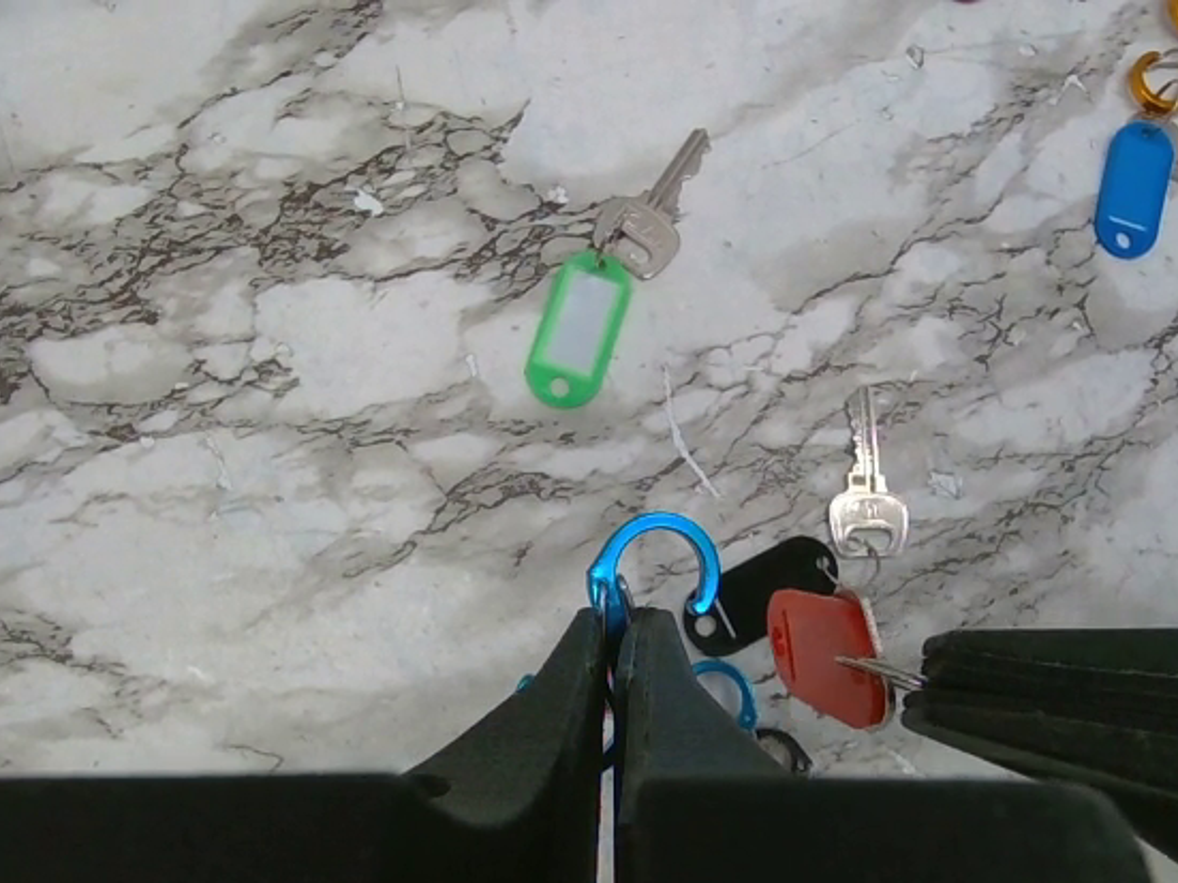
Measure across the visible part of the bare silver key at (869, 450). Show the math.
Real size ≈ 5.2 cm
Edges: (869, 388), (869, 554)
Size in the image = 554 - 388 = 166 px
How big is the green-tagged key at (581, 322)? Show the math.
Real size ≈ 4.7 cm
Edges: (553, 406), (603, 258)
Size in the image = √((603 - 553)² + (406 - 258)²) = 156 px
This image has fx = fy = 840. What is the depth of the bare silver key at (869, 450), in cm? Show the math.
Depth = focal length × real size / size in the image = 840 × 5.2 / 166 = 26.3 cm
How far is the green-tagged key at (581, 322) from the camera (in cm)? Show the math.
Depth = focal length × real size / size in the image = 840 × 4.7 / 156 = 25.3 cm
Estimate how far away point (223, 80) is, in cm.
24.2
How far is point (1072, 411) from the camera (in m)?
0.268
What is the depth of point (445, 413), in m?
0.239
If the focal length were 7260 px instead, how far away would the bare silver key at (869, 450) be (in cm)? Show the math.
Depth = focal length × real size / size in the image = 7260 × 5.2 / 166 = 227.4 cm
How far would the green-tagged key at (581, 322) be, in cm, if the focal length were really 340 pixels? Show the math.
Depth = focal length × real size / size in the image = 340 × 4.7 / 156 = 10.2 cm
